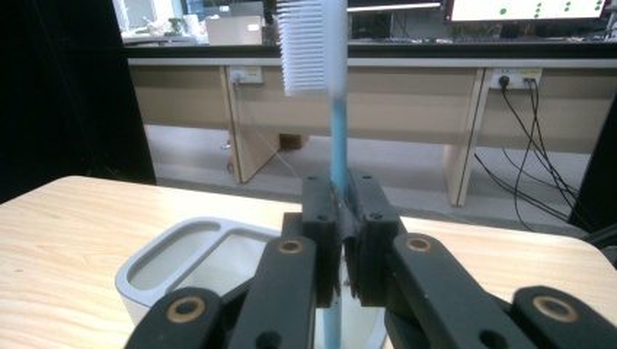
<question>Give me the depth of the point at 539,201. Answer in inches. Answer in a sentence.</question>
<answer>In this image, the depth of the point at 539,201 is roughly 61.9 inches.</answer>
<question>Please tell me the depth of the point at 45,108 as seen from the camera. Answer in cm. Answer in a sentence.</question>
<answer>The distance from the camera to the point at 45,108 is 117.4 centimeters.</answer>
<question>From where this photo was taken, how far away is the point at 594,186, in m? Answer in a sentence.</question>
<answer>From the viewpoint of this photo, the point at 594,186 is 1.043 meters away.</answer>
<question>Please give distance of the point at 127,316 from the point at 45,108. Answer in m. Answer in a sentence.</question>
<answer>The vector from the point at 127,316 to the point at 45,108 has a length of 1.265 meters.</answer>
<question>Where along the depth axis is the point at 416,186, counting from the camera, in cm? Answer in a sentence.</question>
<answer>In this image, the depth of the point at 416,186 is roughly 176.1 centimeters.</answer>
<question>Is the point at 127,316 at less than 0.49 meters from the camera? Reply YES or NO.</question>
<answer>YES</answer>
